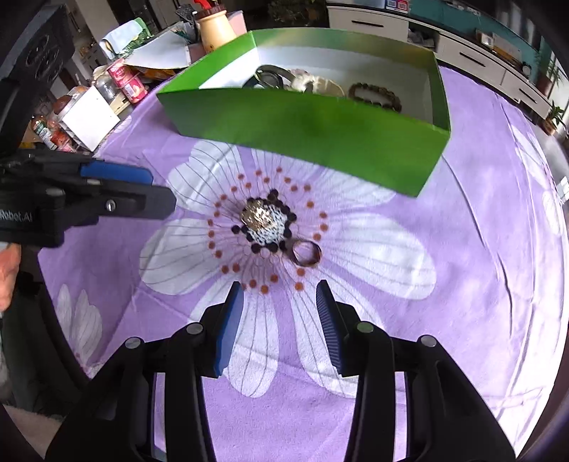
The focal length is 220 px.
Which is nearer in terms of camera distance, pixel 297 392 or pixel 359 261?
pixel 297 392

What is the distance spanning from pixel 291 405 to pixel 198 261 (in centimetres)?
13.1

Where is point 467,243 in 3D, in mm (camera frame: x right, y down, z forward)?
(156, 11, 134)

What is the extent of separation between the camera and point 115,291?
16.9cm

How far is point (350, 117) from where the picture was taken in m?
0.124

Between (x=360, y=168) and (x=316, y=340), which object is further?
(x=360, y=168)

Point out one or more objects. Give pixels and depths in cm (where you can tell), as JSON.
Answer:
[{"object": "ring", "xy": [305, 251]}, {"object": "green box", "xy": [320, 131], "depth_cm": 14.9}, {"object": "white carton", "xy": [89, 117]}, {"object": "brown bead bracelet", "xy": [375, 94]}, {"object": "brown lid", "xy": [211, 12]}]

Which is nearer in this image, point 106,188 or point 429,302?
point 106,188

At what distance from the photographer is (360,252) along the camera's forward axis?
0.492 ft

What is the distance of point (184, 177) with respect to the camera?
212mm

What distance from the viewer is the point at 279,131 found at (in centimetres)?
16.9

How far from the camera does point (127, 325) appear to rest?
6.00 inches

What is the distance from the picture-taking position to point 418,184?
0.142 metres

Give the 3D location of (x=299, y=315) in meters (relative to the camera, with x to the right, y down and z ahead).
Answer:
(0.013, 0.057, 0.139)

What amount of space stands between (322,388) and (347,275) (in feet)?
0.265

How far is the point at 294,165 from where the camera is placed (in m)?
0.191

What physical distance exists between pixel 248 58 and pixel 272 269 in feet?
1.095

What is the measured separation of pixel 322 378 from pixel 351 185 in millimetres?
149
